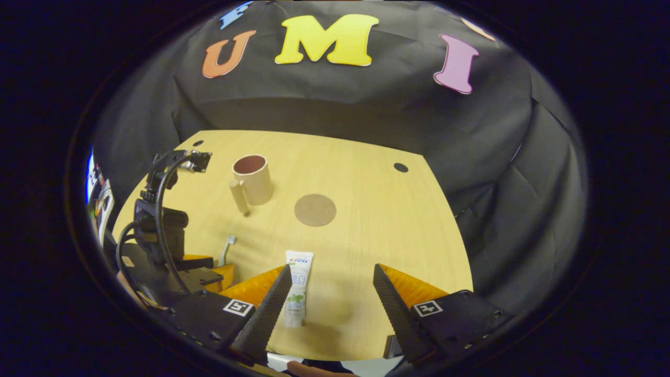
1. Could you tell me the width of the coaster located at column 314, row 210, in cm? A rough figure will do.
9 cm
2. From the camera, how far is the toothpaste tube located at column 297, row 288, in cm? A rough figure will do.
24 cm
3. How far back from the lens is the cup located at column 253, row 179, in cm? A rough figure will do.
30 cm
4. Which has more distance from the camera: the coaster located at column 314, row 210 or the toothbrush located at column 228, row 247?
The coaster
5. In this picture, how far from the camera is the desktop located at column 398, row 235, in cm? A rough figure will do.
35 cm
